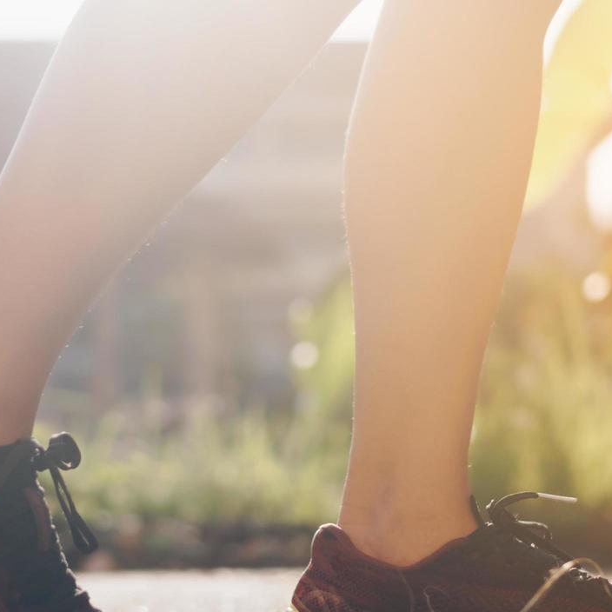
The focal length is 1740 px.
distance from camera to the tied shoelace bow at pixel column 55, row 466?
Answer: 105.8 centimetres
